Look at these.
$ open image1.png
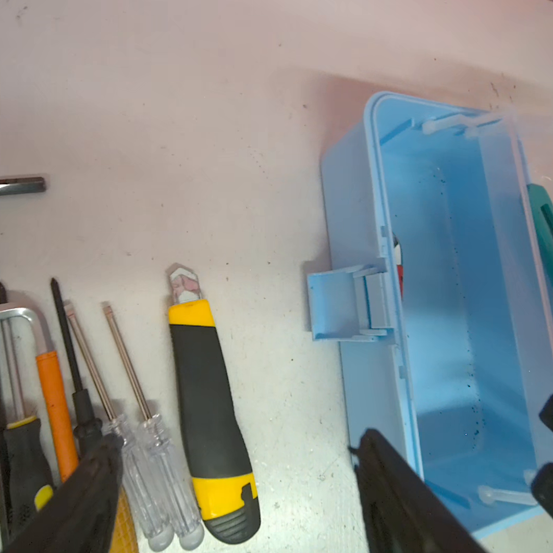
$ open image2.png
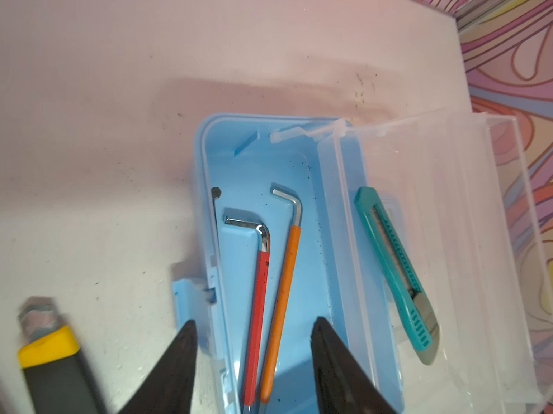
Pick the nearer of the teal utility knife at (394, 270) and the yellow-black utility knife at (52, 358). The yellow-black utility knife.
